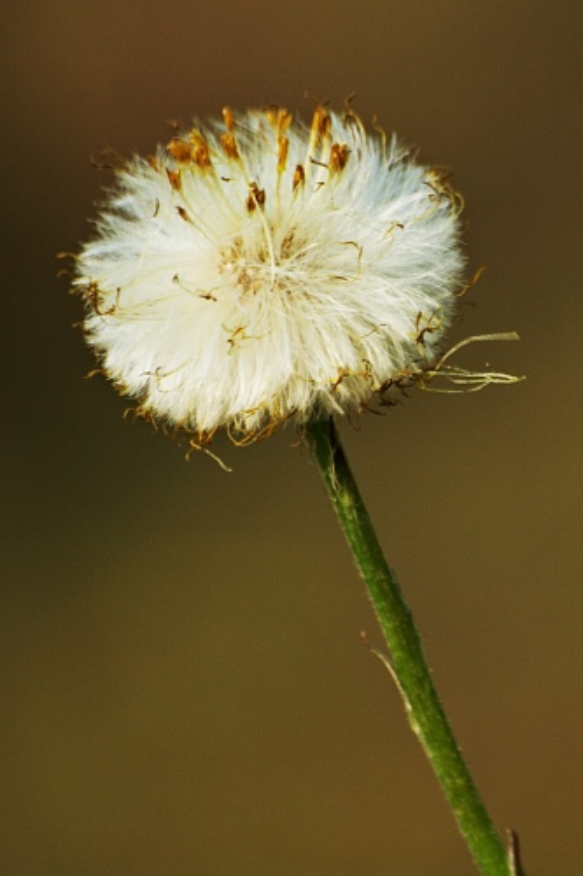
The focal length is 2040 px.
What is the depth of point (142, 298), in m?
0.182
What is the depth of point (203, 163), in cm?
18.1
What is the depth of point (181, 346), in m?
0.179
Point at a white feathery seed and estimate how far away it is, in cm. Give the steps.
Position in the image: (270, 272)
Endpoints: (84, 324), (456, 226)
Span in the image = sqrt((456 - 84)^2 + (324 - 226)^2) = 385 px
True span ≈ 3.4 cm
Depth = focal length * true span / span in the image = 2040 * 3.4 / 385 = 18.0 cm
